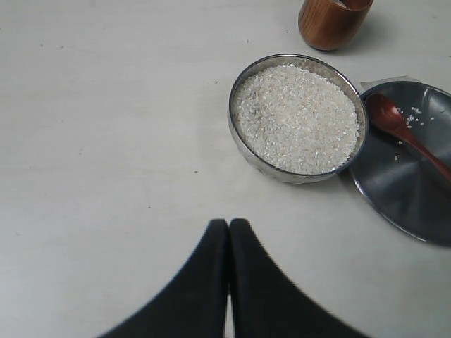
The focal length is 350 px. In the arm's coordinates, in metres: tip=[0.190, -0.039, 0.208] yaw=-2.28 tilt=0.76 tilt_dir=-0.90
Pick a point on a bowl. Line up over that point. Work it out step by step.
Bowl: pixel (243, 151)
Where the gripper would land: (182, 277)
Offset right in the picture ~ 0.048 m
Offset up in the picture ~ 0.111 m
Picture right, in the arm's axes = (cos(yaw), sin(yaw)) = (cos(-2.28), sin(-2.28)) = (-0.651, -0.759)
Picture up, in the arm's axes = (-sin(yaw), cos(yaw)) = (0.759, -0.651)
Move = offset right * picture right + offset up * picture up = 0.048 * (-0.651, -0.759) + 0.111 * (0.759, -0.651) = (0.053, -0.109) m
Goal = tip + move = (0.190, -0.039) + (0.053, -0.109) = (0.243, -0.148) m
Distance to move = sqrt(0.053**2 + (-0.109)**2) = 0.121 m
Lined up before moving (within 0.02 m)? 0.121 >= 0.02, so no
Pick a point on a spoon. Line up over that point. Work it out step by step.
Spoon: pixel (403, 133)
Where the gripper would land: (182, 277)
Offset right in the picture ~ 0.241 m
Offset up in the picture ~ 0.158 m
Picture right, in the arm's axes = (cos(yaw), sin(yaw)) = (cos(-2.28), sin(-2.28)) = (-0.651, -0.759)
Picture up, in the arm's axes = (-sin(yaw), cos(yaw)) = (0.759, -0.651)
Move = offset right * picture right + offset up * picture up = 0.241 * (-0.651, -0.759) + 0.158 * (0.759, -0.651) = (-0.037, -0.286) m
Goal = tip + move = (0.190, -0.039) + (-0.037, -0.286) = (0.153, -0.325) m
Distance to move = sqrt((-0.037)**2 + (-0.286)**2) = 0.288 m
Lined up before moving (within 0.02 m)? 0.288 >= 0.02, so no
